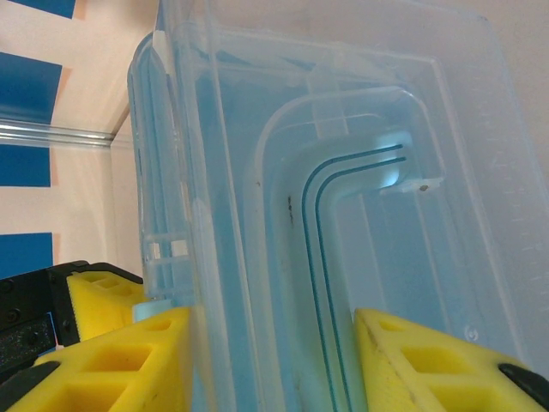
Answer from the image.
the surface at <204, 305> z-depth (cm) ... 9.6
farther from viewpoint the surface at <38, 366> vs the surface at <128, 184> ... surface at <128, 184>
the surface at <15, 53>–the surface at <204, 305> distance (cm) ... 67.1
depth reading for the surface at <519, 295> (cm) ... 16.3
